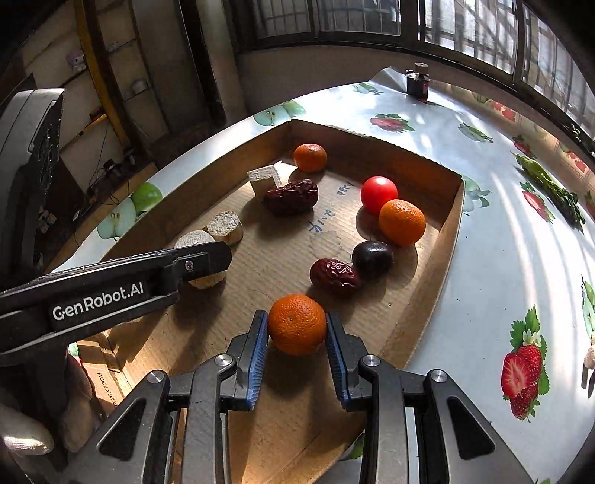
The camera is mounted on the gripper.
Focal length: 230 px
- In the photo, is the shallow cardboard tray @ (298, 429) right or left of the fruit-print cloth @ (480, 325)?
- left
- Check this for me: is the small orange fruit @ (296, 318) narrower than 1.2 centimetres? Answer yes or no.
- no
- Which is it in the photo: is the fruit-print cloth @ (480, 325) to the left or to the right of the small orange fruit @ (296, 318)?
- right
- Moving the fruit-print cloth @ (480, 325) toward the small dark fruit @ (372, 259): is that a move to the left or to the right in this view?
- left
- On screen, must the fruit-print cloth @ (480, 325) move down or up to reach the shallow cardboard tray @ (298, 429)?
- down
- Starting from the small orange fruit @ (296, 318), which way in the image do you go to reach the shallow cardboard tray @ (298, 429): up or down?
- down
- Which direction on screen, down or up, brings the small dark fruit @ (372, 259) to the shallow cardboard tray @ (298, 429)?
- down
